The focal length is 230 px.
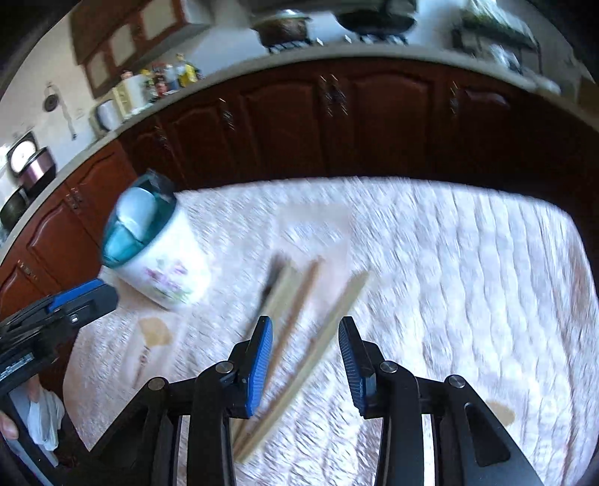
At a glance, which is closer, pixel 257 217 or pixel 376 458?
pixel 376 458

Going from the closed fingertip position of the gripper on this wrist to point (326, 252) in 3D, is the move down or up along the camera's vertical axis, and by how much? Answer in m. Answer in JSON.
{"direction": "up", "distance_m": 0.052}

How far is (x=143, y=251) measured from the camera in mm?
185

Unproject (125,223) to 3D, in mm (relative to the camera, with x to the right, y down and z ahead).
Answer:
(-232, -56, 236)

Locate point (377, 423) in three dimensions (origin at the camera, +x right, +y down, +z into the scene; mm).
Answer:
(63, 132, 153)

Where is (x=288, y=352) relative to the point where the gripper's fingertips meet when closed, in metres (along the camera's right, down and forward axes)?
(-0.014, 0.047, 0.084)

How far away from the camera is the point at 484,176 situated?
0.649 meters

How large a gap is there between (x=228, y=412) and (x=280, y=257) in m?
0.230

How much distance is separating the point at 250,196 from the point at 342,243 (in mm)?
146

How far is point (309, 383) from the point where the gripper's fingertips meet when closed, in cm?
9.2

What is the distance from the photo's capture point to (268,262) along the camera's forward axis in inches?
11.25

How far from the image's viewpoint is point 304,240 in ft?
0.934

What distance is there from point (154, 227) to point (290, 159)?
28.96 inches

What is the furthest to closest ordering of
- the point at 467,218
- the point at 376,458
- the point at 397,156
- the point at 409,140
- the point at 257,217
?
the point at 397,156
the point at 409,140
the point at 257,217
the point at 467,218
the point at 376,458

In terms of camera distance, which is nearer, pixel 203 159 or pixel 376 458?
pixel 376 458

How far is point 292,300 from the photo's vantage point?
250 mm

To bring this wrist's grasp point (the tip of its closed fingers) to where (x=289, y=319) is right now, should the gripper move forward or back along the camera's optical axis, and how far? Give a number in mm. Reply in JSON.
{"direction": "forward", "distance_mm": 106}

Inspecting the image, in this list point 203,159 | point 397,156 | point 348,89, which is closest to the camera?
point 348,89

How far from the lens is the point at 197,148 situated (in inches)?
35.20

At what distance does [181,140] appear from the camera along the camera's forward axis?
86.1 centimetres

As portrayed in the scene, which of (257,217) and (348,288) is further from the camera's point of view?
(257,217)

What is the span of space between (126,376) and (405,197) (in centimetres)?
42.6

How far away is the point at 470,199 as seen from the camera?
22.9 cm

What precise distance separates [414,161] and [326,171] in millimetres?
354

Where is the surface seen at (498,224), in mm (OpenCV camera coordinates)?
(249, -53, 211)

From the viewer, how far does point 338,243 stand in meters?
0.272

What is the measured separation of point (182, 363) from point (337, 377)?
0.171 metres
